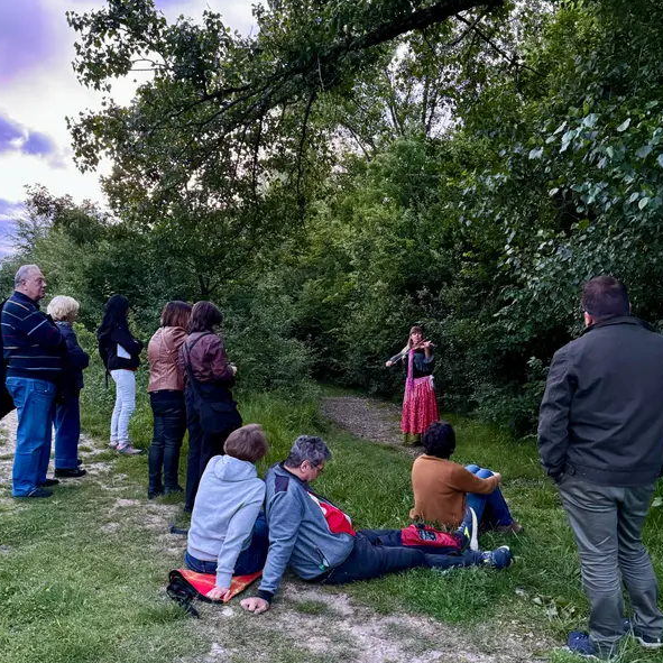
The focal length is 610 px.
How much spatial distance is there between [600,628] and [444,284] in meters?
10.2

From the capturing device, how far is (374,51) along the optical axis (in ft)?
24.6

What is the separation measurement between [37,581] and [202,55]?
20.8ft

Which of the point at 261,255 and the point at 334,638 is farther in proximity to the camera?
the point at 261,255

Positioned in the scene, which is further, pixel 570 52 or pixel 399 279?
pixel 399 279

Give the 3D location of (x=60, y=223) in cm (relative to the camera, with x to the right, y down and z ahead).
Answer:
(-767, -304, 1706)

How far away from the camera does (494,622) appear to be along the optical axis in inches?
136

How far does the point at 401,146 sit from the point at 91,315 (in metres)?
8.57

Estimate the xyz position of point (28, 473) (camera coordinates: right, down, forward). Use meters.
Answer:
(-2.74, 1.29, 5.51)

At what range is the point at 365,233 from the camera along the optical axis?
16.1m

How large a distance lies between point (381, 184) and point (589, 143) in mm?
12260

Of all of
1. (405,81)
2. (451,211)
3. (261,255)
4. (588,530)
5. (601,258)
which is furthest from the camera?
(261,255)

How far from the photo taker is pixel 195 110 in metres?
8.18

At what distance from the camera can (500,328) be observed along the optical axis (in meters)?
10.6

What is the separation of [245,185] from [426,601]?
7540 mm

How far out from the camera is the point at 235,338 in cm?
1079

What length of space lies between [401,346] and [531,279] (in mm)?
8614

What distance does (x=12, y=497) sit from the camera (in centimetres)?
549

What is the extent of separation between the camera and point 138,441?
25.3 ft

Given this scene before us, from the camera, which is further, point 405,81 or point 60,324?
point 405,81

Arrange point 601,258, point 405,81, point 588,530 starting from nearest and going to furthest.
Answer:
point 588,530
point 601,258
point 405,81

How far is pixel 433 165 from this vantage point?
35.7 ft

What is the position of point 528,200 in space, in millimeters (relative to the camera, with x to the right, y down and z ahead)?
(1993, -1326, 6131)
